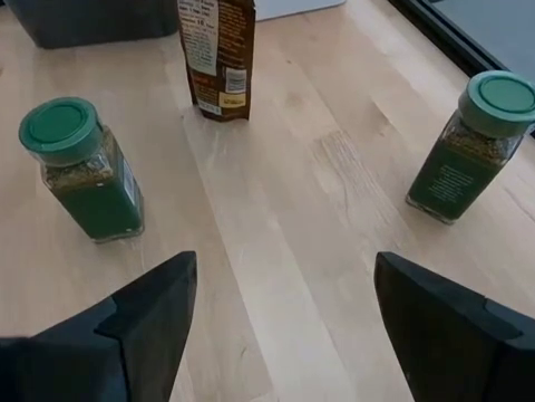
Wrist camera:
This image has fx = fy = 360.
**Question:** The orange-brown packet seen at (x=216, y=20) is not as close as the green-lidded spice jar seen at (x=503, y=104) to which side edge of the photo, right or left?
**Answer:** right

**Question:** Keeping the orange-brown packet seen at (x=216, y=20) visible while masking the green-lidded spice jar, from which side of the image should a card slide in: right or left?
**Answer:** right

